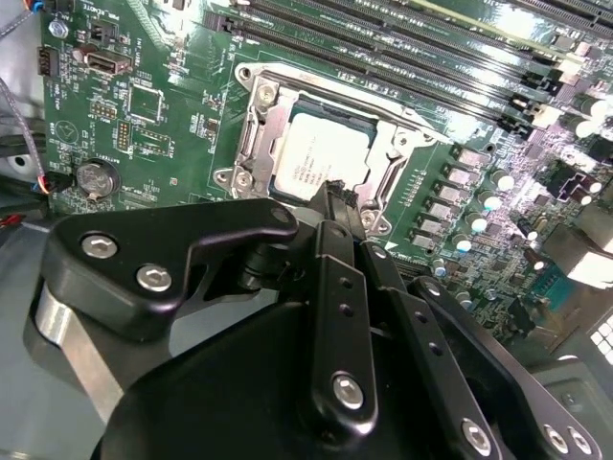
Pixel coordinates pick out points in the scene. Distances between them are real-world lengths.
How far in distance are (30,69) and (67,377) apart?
0.625 ft

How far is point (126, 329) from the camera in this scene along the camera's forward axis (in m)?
0.070

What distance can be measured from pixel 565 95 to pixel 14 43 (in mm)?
263

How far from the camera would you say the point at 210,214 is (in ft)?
0.329

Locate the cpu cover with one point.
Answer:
[262,129]

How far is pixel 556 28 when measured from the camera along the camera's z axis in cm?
16.1

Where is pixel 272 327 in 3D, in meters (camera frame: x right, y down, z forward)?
(-0.007, 0.021, 0.081)

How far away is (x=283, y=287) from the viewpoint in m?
0.116

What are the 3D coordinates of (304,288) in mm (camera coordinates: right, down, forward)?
(0, 17, 103)

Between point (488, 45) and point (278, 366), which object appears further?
point (488, 45)

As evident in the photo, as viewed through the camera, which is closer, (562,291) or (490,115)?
(490,115)

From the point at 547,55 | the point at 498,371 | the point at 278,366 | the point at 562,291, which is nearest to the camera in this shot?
the point at 278,366

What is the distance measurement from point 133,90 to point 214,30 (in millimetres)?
51

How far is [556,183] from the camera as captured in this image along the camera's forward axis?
190 mm

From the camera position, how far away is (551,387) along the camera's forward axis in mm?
190

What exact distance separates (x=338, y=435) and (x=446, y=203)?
0.539 ft

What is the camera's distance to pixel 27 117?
21.5 centimetres

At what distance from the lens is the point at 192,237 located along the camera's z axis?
0.089 meters
